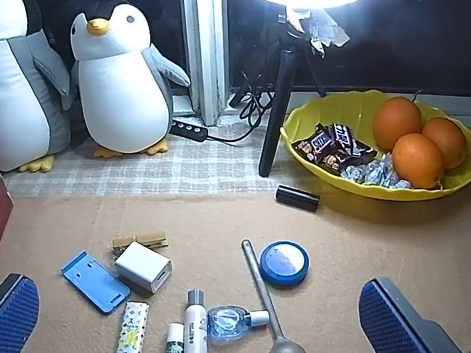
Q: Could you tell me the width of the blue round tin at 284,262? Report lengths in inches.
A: about 2.0 inches
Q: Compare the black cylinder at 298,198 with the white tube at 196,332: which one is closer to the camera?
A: the white tube
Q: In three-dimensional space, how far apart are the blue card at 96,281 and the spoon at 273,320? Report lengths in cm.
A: about 18.1 centimeters
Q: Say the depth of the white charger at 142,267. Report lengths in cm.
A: about 35.9 centimeters
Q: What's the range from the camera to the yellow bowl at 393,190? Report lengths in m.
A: about 0.370 meters
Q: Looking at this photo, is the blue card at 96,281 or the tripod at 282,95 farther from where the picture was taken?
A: the tripod
